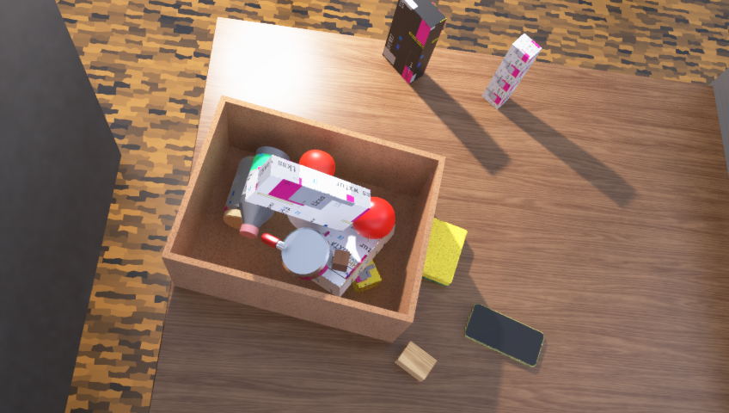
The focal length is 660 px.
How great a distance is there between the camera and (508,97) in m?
1.40

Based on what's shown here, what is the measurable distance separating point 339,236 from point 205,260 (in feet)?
0.81

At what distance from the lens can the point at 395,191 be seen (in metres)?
1.29

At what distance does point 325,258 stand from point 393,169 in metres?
0.23

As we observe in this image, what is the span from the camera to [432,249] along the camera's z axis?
1226mm

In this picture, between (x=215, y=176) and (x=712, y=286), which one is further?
(x=712, y=286)

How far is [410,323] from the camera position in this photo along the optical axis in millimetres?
1025

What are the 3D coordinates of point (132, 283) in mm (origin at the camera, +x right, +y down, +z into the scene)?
(-673, 224, 1905)

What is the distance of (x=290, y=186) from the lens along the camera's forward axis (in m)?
1.00

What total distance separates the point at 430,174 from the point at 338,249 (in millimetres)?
216

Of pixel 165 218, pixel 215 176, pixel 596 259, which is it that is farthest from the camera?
pixel 165 218

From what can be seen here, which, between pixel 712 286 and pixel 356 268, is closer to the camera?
pixel 356 268

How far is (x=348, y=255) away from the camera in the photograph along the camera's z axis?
1.10 meters

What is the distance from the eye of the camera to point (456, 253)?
4.035 ft

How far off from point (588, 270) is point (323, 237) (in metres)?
0.55

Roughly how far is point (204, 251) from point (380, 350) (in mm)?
363

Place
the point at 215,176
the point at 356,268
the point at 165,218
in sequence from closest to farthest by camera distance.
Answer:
1. the point at 356,268
2. the point at 215,176
3. the point at 165,218

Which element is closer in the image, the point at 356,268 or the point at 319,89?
the point at 356,268

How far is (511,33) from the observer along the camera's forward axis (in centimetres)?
245.9

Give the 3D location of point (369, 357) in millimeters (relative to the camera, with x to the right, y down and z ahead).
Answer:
(8, 267, 1161)

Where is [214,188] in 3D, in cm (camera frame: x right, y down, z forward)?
(-28.2, -3.5, 123.1)

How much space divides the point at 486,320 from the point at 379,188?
0.32m

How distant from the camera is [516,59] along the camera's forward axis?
1255 millimetres
